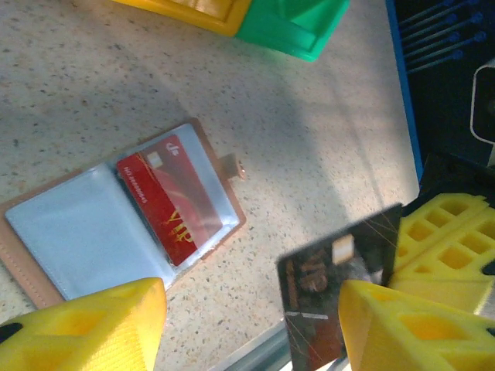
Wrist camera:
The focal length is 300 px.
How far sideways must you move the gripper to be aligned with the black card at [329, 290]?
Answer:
Right 0.029m.
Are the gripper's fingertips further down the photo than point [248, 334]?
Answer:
No.
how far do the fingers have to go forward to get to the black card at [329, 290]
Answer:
About 0.016m.
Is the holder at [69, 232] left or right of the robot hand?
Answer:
Left.
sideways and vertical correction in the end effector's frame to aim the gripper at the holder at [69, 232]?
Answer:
Left 0.107m, down 0.032m.
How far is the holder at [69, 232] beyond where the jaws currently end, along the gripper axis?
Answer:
About 0.075m.
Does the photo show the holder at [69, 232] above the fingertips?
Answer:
Yes.
